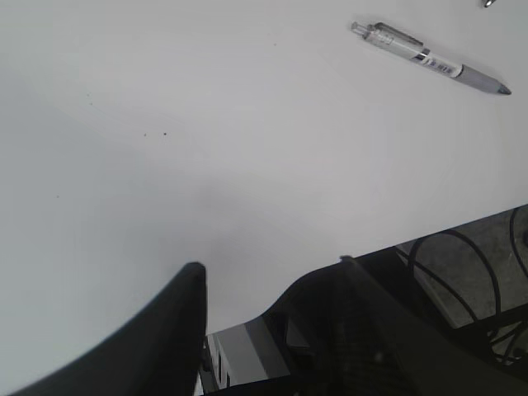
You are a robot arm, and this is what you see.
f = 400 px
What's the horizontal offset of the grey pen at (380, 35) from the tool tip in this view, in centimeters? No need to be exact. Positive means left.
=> -8
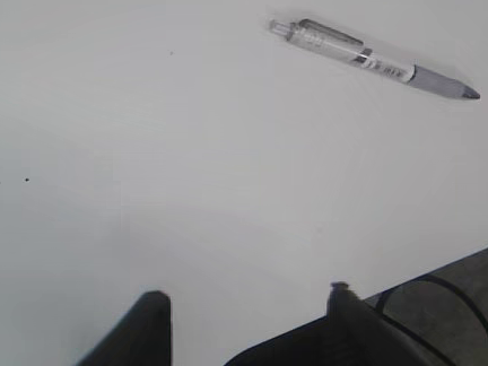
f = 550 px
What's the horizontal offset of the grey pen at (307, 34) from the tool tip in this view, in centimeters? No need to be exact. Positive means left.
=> -3
